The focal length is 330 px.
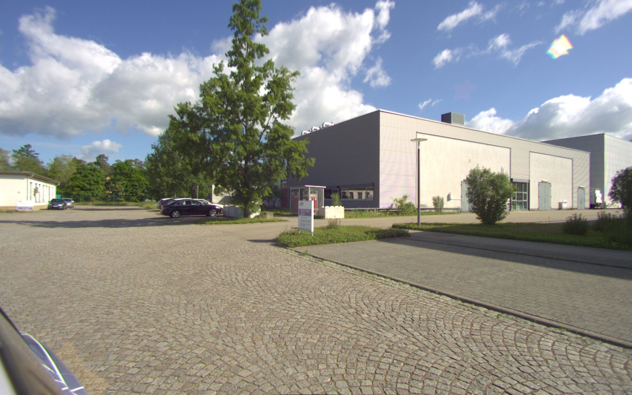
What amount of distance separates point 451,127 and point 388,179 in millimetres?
10225

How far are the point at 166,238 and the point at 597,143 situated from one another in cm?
6802

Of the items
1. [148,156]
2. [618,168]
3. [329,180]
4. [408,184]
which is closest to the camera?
[618,168]

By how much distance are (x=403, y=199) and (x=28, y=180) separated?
41821 millimetres

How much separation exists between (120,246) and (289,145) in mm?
13163

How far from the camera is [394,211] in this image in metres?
26.6

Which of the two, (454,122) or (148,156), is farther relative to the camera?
(148,156)

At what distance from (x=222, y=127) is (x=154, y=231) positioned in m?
6.70

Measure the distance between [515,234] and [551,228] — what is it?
2.59 meters

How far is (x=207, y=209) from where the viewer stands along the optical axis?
87.7 feet

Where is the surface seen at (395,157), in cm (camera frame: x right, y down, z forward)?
(735, -335, 2874)

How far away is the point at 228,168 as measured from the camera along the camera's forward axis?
59.5 feet

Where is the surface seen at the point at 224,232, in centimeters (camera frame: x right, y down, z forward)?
(-365, 149, 1380)

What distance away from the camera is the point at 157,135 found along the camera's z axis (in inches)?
1770

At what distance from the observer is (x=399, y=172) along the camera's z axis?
29.0 m

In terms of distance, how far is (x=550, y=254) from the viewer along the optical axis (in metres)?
7.73

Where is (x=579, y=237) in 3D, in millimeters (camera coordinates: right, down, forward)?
(8021, 1195, 9818)

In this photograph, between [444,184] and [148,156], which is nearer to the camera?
[444,184]

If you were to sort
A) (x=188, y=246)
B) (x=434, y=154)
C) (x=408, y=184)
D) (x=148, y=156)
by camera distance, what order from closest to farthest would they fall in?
(x=188, y=246) < (x=408, y=184) < (x=434, y=154) < (x=148, y=156)

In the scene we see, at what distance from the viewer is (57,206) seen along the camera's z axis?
42.2 meters

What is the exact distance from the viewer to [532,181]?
41.2 meters

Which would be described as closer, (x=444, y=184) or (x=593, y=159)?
(x=444, y=184)

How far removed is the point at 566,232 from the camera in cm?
1107
